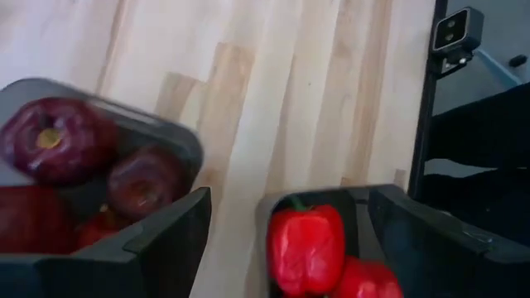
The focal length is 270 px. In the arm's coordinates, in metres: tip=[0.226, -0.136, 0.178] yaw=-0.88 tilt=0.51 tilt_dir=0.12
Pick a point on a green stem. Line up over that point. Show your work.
Green stem: at (299, 206)
Going straight down, the gripper lands at: (227, 182)
Gap right in the picture ≈ 0.063 m
Gap up in the picture ≈ -0.022 m
Picture right, in the arm's axes = (cos(yaw), sin(yaw)) = (cos(-0.88), sin(-0.88)) = (0.637, -0.771)
Picture up, in the arm's axes = (-sin(yaw), cos(yaw)) = (0.771, 0.637)
Move = gap right · picture right + gap up · picture up = 0.063 · (0.637, -0.771) + (-0.022) · (0.771, 0.637) = (0.023, -0.063) m
Goal = tip + move = (0.226, -0.136) + (0.023, -0.063) = (0.249, -0.199) m
Distance to move = √(0.023² + (-0.063)²) = 0.067 m
Already lined up (within 0.02 m)? 0.067 ≥ 0.02, so no
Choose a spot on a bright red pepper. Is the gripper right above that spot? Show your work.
Bright red pepper: at (306, 248)
Going straight down, the gripper lands at: (227, 182)
Gap right in the picture ≈ 0.058 m
Gap up in the picture ≈ -0.055 m
Picture right, in the arm's axes = (cos(yaw), sin(yaw)) = (cos(-0.88), sin(-0.88)) = (0.637, -0.771)
Picture up, in the arm's axes = (-sin(yaw), cos(yaw)) = (0.771, 0.637)
Move = gap right · picture right + gap up · picture up = 0.058 · (0.637, -0.771) + (-0.055) · (0.771, 0.637) = (-0.005, -0.080) m
Goal = tip + move = (0.226, -0.136) + (-0.005, -0.080) = (0.221, -0.216) m
Distance to move = √((-0.005)² + (-0.080)²) = 0.080 m
Lined up (within 0.02 m)? 0.080 ≥ 0.02, so no
